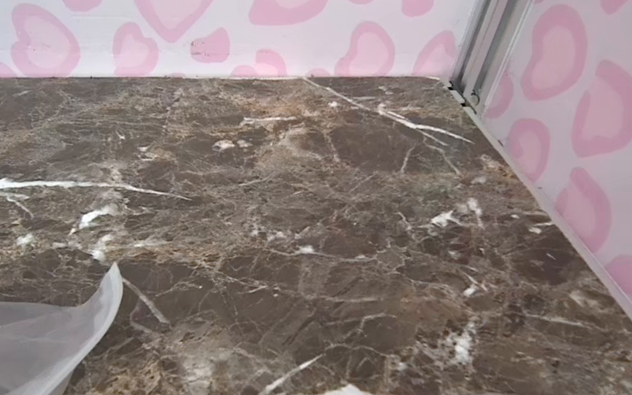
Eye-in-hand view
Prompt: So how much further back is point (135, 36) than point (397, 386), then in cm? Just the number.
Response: 19.9

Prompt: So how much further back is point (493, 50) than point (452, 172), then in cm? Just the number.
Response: 12.7

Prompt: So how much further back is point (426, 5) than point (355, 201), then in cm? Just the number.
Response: 15.6

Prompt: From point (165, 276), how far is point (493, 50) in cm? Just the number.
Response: 38.2

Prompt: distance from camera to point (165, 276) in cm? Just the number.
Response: 23.1

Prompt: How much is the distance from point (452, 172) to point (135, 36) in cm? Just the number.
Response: 29.3

